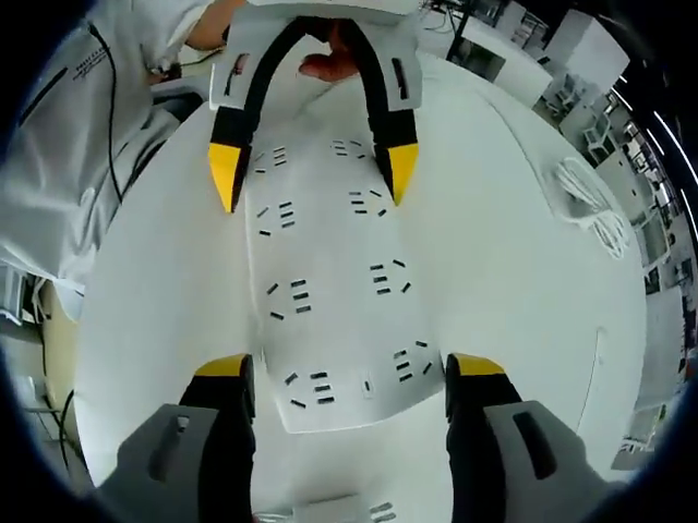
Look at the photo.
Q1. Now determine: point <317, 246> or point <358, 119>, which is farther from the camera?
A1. Point <358, 119> is the farther one.

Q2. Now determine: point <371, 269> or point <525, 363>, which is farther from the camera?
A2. Point <525, 363> is the farther one.

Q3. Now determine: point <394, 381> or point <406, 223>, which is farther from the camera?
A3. Point <406, 223> is the farther one.

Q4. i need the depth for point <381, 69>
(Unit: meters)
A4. That's 0.097 m.

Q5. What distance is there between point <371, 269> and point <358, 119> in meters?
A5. Looks like 0.161 m.

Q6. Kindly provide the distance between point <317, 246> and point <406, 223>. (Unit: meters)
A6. Roughly 0.075 m.

